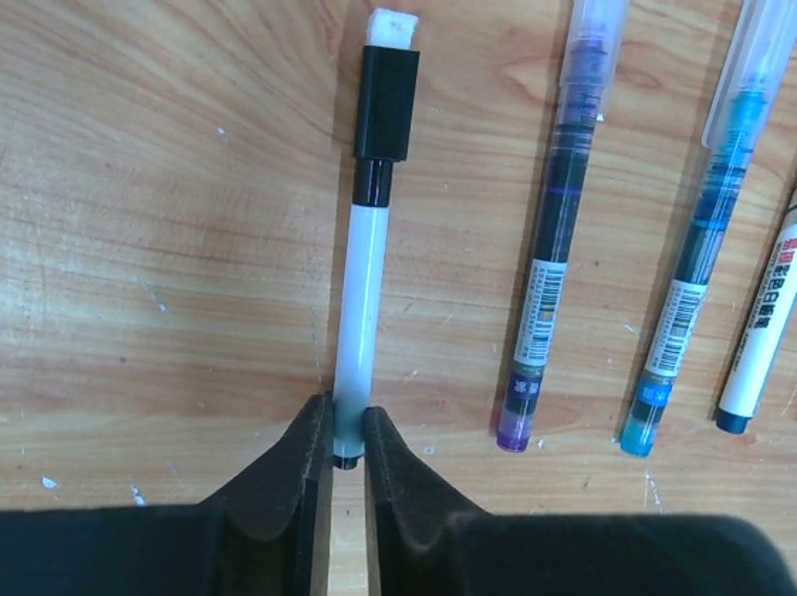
Are the gripper and the pen @ (595, 24) aligned to within 50 mm? no
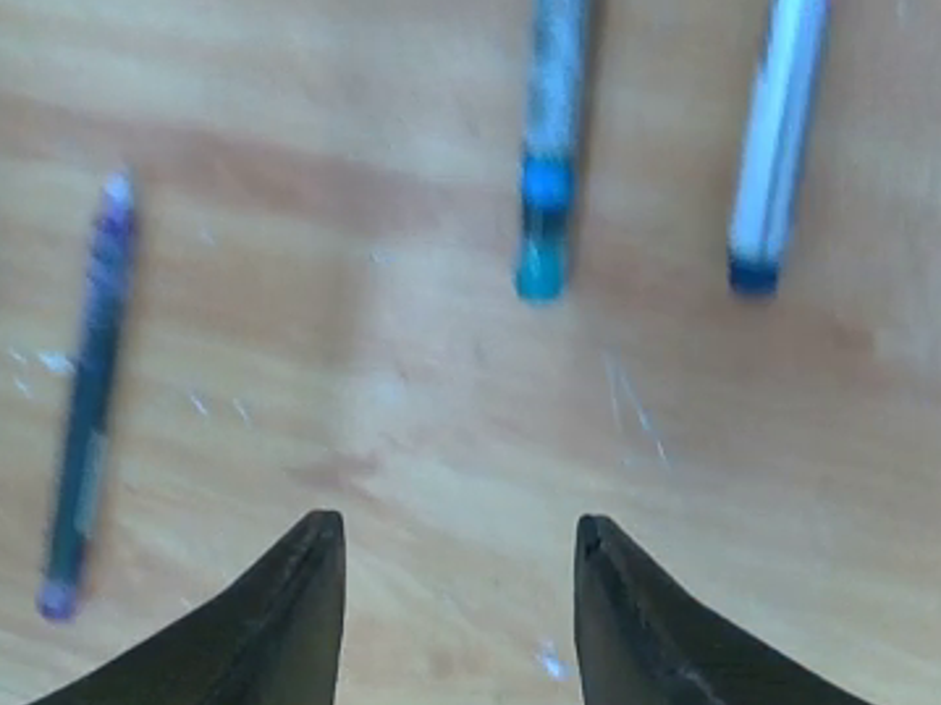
Are the gripper and the teal-blue pen @ (564, 43) aligned to within 20 mm? no
